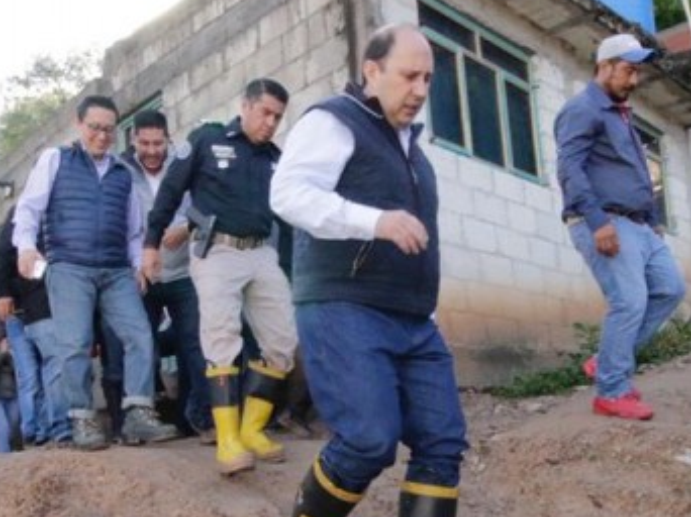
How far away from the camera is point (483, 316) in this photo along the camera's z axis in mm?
7888

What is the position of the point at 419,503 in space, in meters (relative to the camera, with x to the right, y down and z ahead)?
(0.23, 0.76, 2.81)

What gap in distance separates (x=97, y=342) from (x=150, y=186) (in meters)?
0.99

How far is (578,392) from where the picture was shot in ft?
22.3

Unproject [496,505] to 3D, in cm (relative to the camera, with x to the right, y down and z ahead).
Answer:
(68, 112, 411)

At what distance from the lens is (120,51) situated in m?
9.96

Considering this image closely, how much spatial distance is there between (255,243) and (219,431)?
968mm

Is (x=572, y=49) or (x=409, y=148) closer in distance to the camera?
(x=409, y=148)

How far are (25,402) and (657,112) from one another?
9.22 metres

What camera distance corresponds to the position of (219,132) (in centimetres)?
467

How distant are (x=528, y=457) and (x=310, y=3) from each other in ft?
15.1

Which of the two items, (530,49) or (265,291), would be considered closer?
(265,291)

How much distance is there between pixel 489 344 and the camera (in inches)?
310

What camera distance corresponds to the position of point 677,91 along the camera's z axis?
39.0 ft

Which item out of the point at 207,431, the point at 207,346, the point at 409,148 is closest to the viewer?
the point at 409,148

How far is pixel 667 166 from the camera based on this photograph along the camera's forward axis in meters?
12.3

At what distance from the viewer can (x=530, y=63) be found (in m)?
9.70

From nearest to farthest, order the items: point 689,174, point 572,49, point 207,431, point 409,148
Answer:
point 409,148
point 207,431
point 572,49
point 689,174

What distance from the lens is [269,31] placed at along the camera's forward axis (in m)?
8.17

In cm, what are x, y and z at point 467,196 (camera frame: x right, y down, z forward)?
(103, -50, 805)

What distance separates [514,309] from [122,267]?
4242mm

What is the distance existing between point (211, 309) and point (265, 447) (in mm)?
704

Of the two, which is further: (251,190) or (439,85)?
(439,85)
